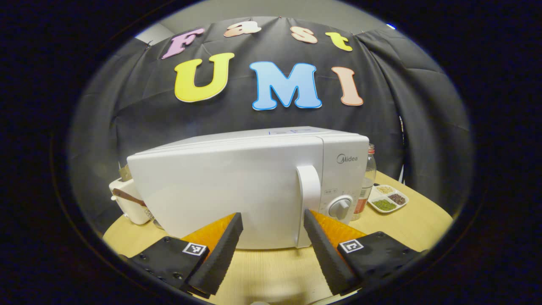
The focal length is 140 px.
[INFO] the spot at pixel <345, 88> distance from viewpoint (mm): 625
[INFO] farther one between the spot at pixel <184, 227> and the spot at pixel <361, 196>: spot at pixel <361, 196>
[INFO] camera-to-spot at pixel <289, 228> distance (mm): 193
[INFO] estimated 3D distance, the spot at pixel <361, 196> to the spot at pixel <289, 228> (mm): 205
[INFO] distance from camera to the spot at pixel <335, 101> (mm): 638
[INFO] the spot at pixel <167, 133> depth (mm): 541
